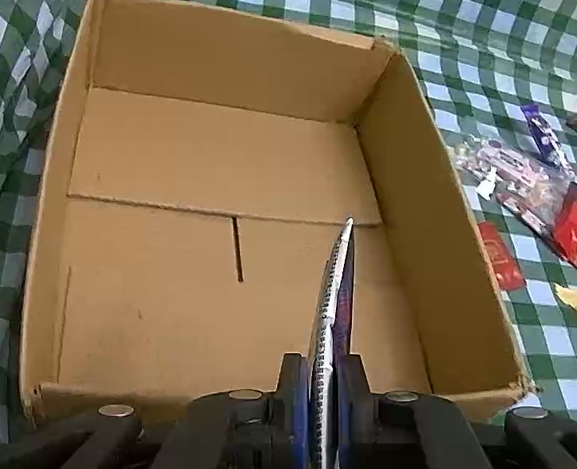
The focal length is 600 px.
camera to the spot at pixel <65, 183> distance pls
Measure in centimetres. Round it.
~41 cm
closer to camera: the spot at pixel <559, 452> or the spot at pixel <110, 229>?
the spot at pixel <559, 452>
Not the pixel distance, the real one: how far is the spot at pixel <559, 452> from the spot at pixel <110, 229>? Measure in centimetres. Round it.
~39 cm
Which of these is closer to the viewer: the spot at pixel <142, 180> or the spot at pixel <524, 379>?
the spot at pixel <524, 379>
